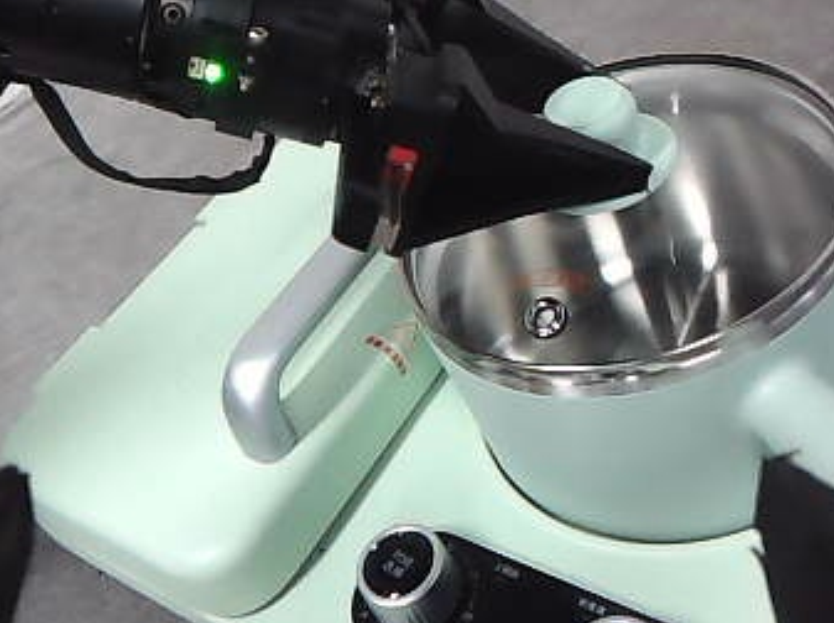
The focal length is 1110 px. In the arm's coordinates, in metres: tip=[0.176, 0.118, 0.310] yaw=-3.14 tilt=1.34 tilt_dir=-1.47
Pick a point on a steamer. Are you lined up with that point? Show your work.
Steamer: pixel (647, 433)
Spot straight below the gripper: below the image
Offset right in the image ≈ 0.012 m
Offset up in the image ≈ 0.158 m
Image right, in the arm's axes = (cos(yaw), sin(yaw)) = (cos(-3.14), sin(-3.14)) = (-1.000, -0.002)
Image up, in the arm's axes = (-sin(yaw), cos(yaw)) = (0.002, -1.000)
Move = offset right · image right + offset up · image up = 0.012 · (-1.000, -0.002) + 0.158 · (0.002, -1.000) = (-0.012, -0.158) m
Target = tip + move = (0.176, 0.118) + (-0.012, -0.158) = (0.164, -0.040) m
Distance to move = √((-0.012)² + (-0.158)²) = 0.158 m
Lined up (within 0.02 m)? 0.158 ≥ 0.02, so no
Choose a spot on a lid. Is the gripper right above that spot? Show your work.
Lid: pixel (746, 171)
Spot straight below the gripper: below the image
Offset right in the image ≈ 0.068 m
Offset up in the image ≈ 0.244 m
Image right, in the arm's axes = (cos(yaw), sin(yaw)) = (cos(-3.14), sin(-3.14)) = (-1.000, -0.002)
Image up, in the arm's axes = (-sin(yaw), cos(yaw)) = (0.002, -1.000)
Move = offset right · image right + offset up · image up = 0.068 · (-1.000, -0.002) + 0.244 · (0.002, -1.000) = (-0.068, -0.244) m
Target = tip + move = (0.176, 0.118) + (-0.068, -0.244) = (0.108, -0.126) m
Distance to move = √((-0.068)² + (-0.244)²) = 0.253 m
Lined up (within 0.02 m)? 0.253 ≥ 0.02, so no
